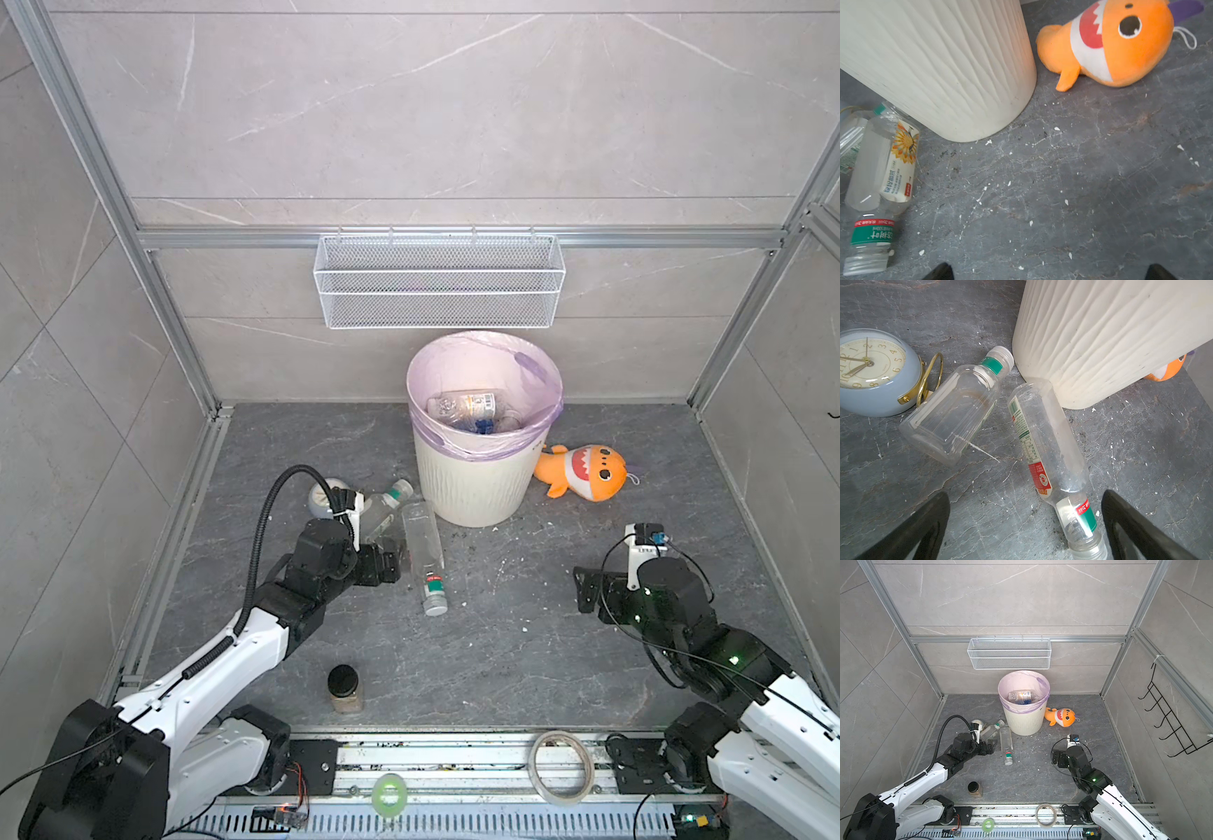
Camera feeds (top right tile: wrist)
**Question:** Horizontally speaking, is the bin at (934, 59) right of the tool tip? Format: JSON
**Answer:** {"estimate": false}

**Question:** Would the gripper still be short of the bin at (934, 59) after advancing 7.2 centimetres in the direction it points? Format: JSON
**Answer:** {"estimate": true}

